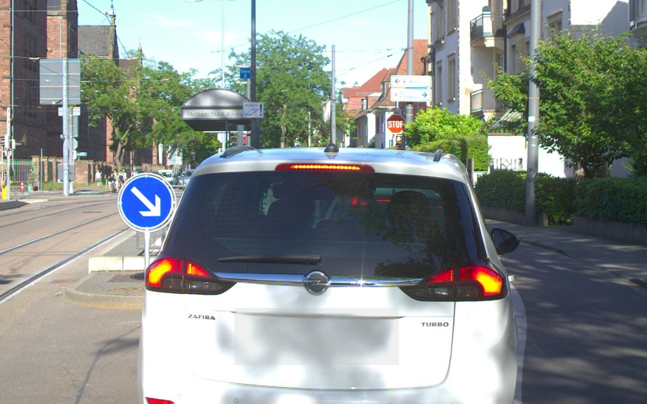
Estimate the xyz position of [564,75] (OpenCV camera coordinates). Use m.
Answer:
(6.26, -3.26, 34.69)

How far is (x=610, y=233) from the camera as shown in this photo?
29191 millimetres

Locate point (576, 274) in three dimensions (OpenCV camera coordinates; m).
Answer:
(3.82, 1.09, 20.17)

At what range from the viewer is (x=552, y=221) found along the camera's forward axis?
1360 inches

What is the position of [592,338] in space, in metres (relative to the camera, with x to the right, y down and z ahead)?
(2.56, 1.29, 12.74)

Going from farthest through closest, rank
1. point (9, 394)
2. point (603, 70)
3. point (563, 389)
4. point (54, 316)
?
1. point (603, 70)
2. point (54, 316)
3. point (563, 389)
4. point (9, 394)

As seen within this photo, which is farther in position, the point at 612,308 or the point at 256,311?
the point at 612,308

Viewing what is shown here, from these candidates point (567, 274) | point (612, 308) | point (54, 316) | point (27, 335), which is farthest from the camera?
point (567, 274)

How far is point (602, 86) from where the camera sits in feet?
98.4

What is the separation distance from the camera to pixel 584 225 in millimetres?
33588

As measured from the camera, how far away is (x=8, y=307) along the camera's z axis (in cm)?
1469

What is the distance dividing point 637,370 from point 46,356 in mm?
4782

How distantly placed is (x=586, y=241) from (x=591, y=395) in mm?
18261

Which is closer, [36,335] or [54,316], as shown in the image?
[36,335]

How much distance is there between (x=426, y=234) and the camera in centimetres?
590

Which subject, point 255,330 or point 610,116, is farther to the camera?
point 610,116

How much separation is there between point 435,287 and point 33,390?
4.32 metres

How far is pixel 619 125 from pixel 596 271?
10424 millimetres

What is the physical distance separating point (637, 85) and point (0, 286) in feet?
54.3

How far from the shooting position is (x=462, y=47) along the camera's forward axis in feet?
228

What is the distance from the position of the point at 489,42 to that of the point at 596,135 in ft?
105

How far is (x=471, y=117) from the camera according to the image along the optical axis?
195ft

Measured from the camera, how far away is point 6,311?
14.2m
